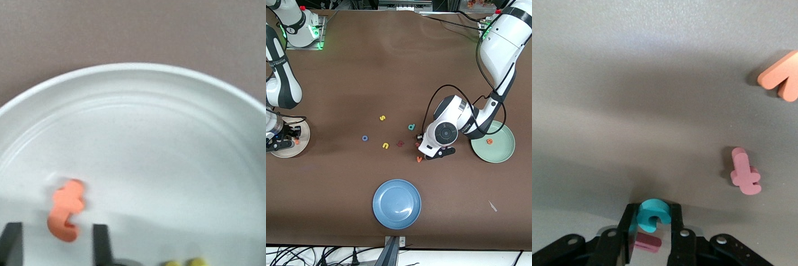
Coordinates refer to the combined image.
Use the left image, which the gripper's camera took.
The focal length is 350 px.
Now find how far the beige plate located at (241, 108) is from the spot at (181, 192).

5.3 centimeters

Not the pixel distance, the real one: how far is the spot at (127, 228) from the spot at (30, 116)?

8.0 centimeters

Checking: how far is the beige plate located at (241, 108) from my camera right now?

16.8 centimeters

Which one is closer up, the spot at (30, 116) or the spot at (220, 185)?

the spot at (30, 116)

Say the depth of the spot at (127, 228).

19.0 centimeters

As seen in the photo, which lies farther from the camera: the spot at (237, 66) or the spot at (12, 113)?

the spot at (237, 66)

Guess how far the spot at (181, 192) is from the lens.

18.9 centimeters

